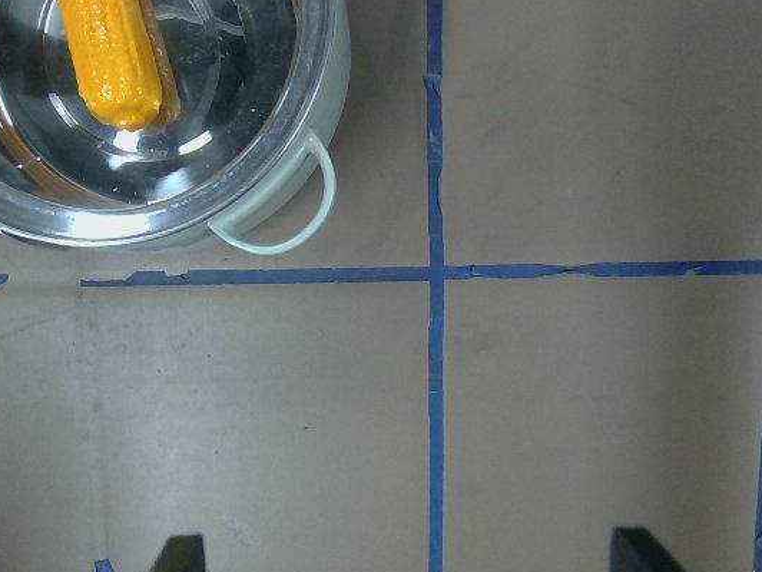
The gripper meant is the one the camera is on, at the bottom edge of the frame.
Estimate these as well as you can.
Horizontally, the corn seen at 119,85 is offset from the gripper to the left.
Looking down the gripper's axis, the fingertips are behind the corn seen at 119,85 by 22 centimeters.
